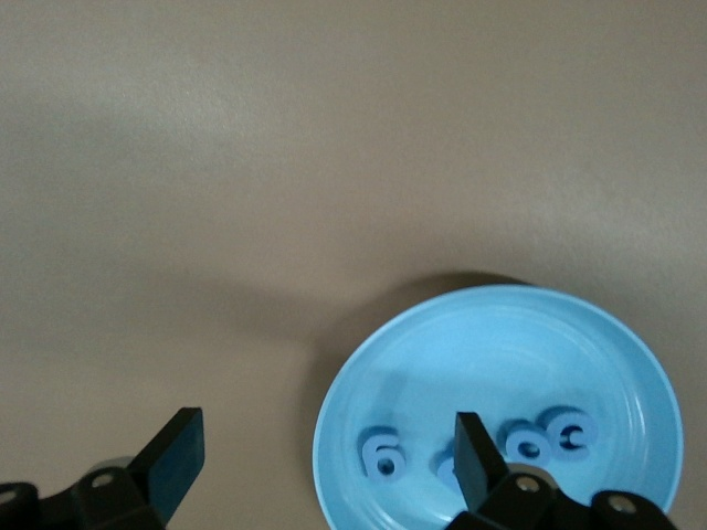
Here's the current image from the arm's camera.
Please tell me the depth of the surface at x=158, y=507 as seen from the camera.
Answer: 4.6 inches
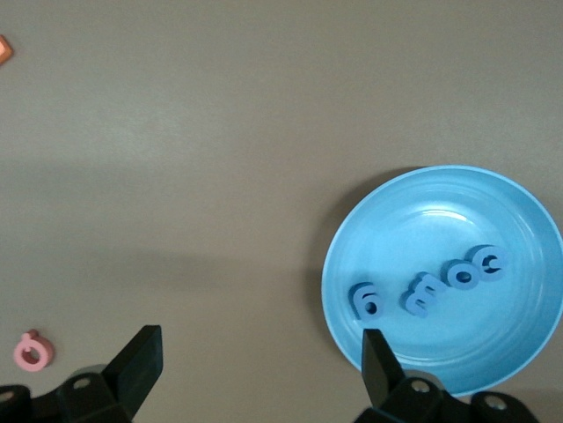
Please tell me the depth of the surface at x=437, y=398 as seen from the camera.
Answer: 3.9 inches
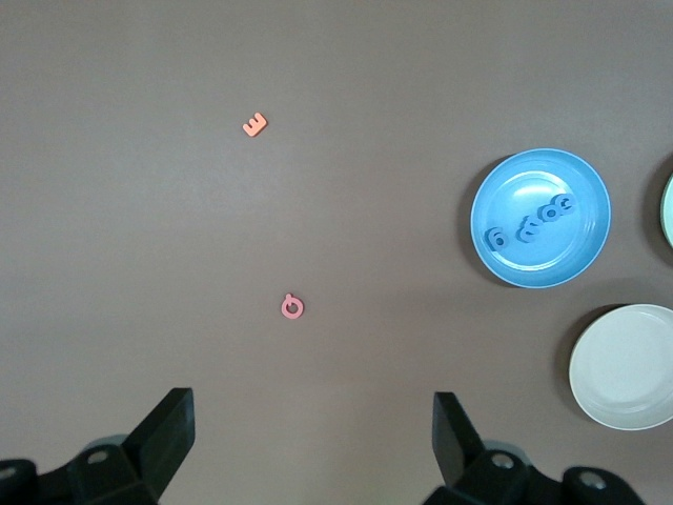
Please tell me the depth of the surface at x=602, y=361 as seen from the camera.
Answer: 24.3 inches
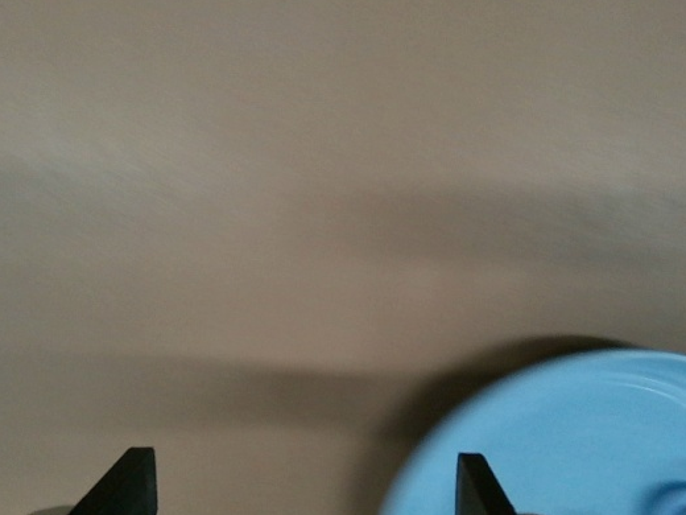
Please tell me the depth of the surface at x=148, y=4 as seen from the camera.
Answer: 8.0 inches
